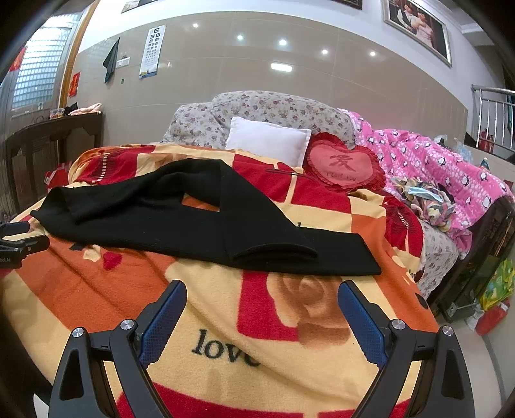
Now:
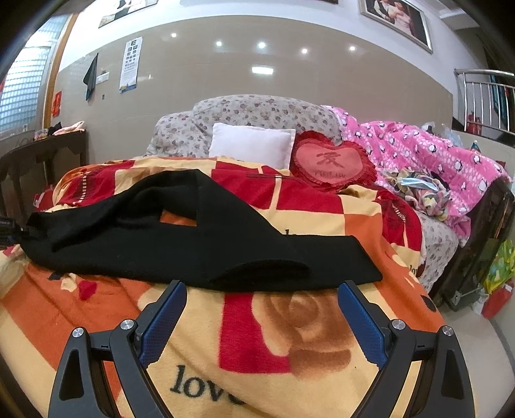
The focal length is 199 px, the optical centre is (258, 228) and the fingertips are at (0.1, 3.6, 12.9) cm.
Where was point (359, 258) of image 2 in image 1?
[362, 253]
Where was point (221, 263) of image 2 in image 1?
[243, 244]
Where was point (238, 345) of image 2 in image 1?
[254, 315]
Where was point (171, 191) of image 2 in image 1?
[195, 178]
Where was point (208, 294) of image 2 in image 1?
[228, 271]
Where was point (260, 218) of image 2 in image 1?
[276, 210]
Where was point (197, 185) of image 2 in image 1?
[220, 174]
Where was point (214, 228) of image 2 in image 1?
[235, 214]
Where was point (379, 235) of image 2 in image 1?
[382, 236]
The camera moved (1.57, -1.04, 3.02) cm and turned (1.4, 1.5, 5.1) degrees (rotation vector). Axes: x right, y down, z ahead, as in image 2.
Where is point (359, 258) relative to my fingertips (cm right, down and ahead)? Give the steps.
Match in image 1: (362, 253)
Lens distortion: too large to triangulate
Depth ~ 23.9 cm
Right of the camera ~ 13.3 cm
Down from the camera ~ 4.1 cm
Offset = (right, down, depth) - fingertips = (13.3, 4.1, 23.9) - (0.1, 3.6, 12.9) = (13.2, 0.5, 11.0) cm
Would closing now pinch that exact spot? no
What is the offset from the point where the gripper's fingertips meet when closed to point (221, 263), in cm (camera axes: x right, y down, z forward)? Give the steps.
Match in image 1: (243, 244)
Lens distortion: small
Without the rotation = (243, 244) rotated by (-1.4, -1.5, -5.1) degrees = (239, 250)
Disparity in x = 239 - 221 = 18 px
Pixels from centre = 239 - 258 = -19 px
Depth = (focal length * move right - pixels from centre * move ahead) / disparity = (199 * 1.57 - (-19) * 3.02) / 18 = (312.43 - (-57.38)) / 18 = 369.81 / 18 = 20.5 cm
Right of the camera = (x - centre x) * depth / focal length = (221 - 258) * 20.5 / 199 = -3.8 cm
Down from the camera = (y - centre y) * depth / focal length = (263 - 228) * 20.5 / 199 = 3.6 cm
Offset = (right, down, depth) - fingertips = (-3.8, 3.6, 20.5) - (0.1, 3.6, 12.9) = (-3.9, 0.0, 7.6) cm
Would closing now pinch that exact spot? no
